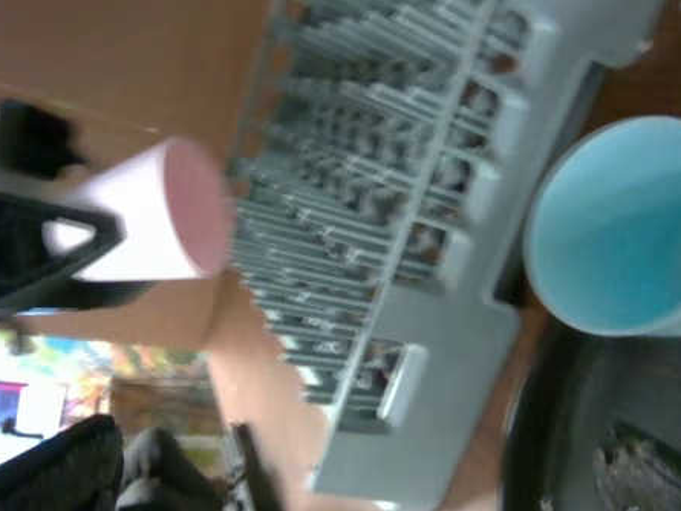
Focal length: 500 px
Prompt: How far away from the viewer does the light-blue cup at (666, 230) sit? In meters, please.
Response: About 0.223 meters

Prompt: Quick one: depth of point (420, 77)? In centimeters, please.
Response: About 44.4 centimeters

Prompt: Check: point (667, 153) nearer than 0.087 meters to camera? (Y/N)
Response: N

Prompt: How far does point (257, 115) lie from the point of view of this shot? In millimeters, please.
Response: About 688 millimeters

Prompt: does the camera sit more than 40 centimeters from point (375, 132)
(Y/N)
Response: Y

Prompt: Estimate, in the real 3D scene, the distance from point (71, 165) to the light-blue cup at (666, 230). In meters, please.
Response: About 0.357 meters

